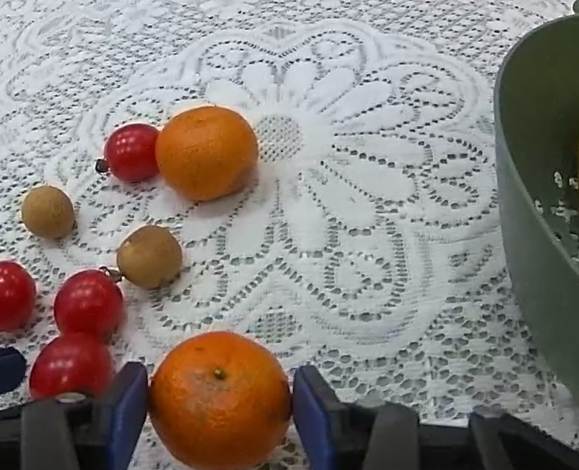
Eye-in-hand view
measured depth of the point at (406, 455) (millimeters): 81
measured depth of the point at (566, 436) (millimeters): 177
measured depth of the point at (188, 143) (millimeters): 244
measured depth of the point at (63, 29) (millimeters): 414
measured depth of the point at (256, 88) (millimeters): 319
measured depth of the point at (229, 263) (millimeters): 242
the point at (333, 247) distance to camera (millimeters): 244
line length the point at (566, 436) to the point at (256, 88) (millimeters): 248
